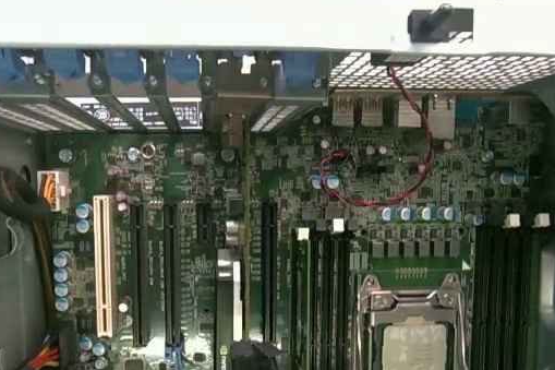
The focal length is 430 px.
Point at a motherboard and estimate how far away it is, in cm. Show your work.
Location: (197, 242)
Edges: (55, 252), (476, 260)
Apparent size = sqrt((476 - 55)**2 + (260 - 252)**2) = 421 px
True size ~ 27.4 cm
Depth = focal length * true size / apparent size = 430 * 27.4 / 421 = 28.0 cm
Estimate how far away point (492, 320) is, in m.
0.28
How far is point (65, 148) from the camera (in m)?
0.26
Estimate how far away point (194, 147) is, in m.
0.27
